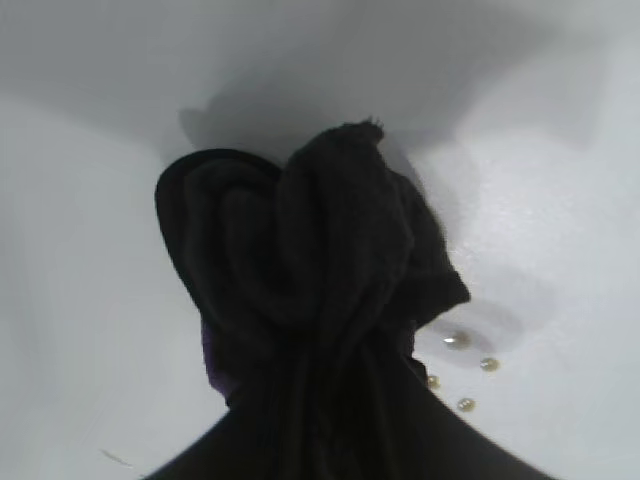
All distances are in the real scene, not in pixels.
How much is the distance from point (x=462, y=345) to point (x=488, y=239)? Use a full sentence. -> As the crow flies, point (x=462, y=345) to point (x=488, y=239) is 4.3 cm.
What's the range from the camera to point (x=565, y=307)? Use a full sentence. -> Point (x=565, y=307) lies at roughly 17.6 cm from the camera.
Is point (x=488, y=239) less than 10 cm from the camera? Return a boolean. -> false
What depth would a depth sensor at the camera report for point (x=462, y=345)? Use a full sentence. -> Point (x=462, y=345) lies at roughly 18.4 cm from the camera.
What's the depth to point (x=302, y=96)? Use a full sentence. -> The camera is separated from point (x=302, y=96) by 14.5 cm.
